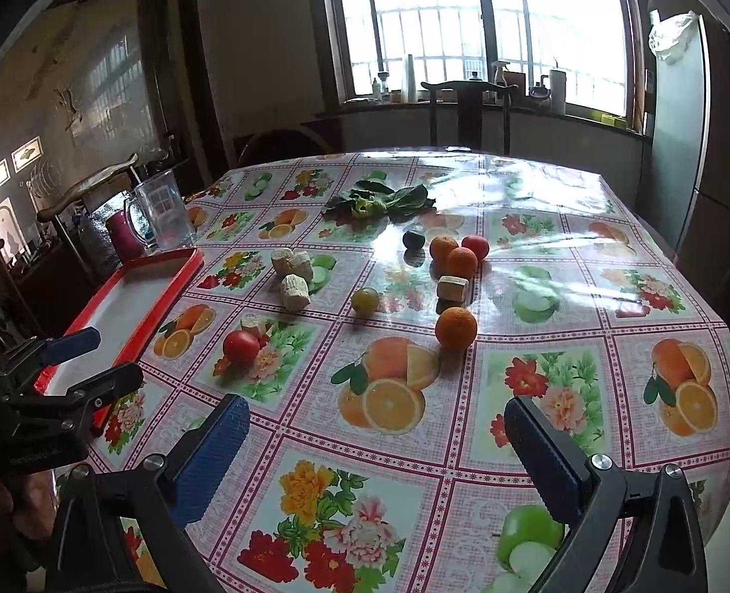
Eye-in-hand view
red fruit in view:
yes
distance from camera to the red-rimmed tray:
406 mm
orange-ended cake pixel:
can't see any orange-ended cake
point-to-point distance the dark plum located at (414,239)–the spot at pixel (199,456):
334 mm
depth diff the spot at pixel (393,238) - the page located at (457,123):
page not visible
